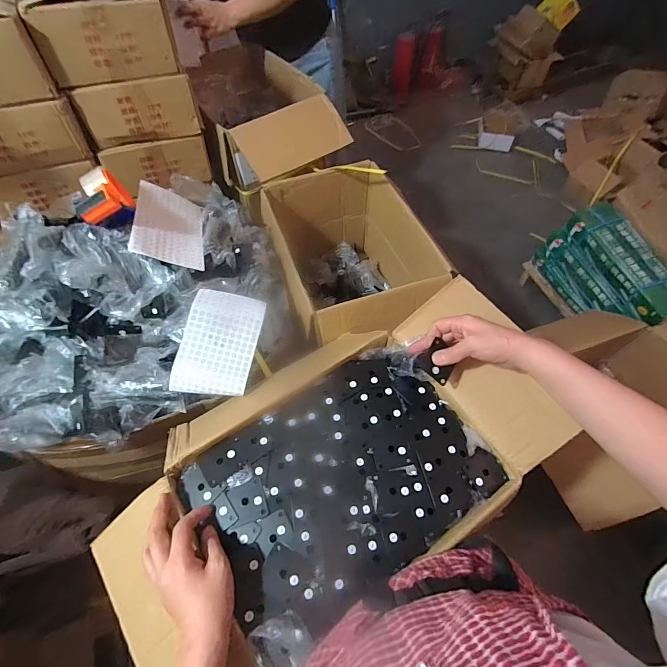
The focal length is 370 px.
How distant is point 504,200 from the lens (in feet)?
6.247

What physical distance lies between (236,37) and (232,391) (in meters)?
1.250

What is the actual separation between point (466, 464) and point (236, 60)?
52.08 inches

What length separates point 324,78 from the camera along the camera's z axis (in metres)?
1.214

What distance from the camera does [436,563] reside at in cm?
42.7

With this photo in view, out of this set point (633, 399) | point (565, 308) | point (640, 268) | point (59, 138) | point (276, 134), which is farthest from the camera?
point (565, 308)

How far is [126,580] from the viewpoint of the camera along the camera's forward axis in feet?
1.579

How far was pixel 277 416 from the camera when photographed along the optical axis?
22.68 inches

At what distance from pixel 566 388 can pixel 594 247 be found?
4.154 feet

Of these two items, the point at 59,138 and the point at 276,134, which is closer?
the point at 59,138

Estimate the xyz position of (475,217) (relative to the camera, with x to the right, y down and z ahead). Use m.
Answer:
(0.753, -0.611, 1.951)

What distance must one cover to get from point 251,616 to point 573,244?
165.3 centimetres

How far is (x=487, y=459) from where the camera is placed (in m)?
0.549

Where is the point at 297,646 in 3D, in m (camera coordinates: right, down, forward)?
(-0.040, 0.355, 0.418)

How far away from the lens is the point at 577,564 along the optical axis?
39.40 inches

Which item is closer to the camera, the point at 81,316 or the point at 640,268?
the point at 81,316

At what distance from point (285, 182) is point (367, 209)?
0.266 m

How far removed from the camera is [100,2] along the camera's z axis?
2.160 ft

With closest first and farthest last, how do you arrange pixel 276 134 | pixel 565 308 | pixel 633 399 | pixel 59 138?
1. pixel 633 399
2. pixel 59 138
3. pixel 276 134
4. pixel 565 308

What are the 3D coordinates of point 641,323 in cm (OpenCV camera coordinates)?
(106.9, -3.4, 128.0)

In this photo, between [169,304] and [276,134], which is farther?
[276,134]

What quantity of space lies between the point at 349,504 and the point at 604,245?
1424 millimetres

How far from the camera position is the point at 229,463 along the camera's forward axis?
20.84 inches
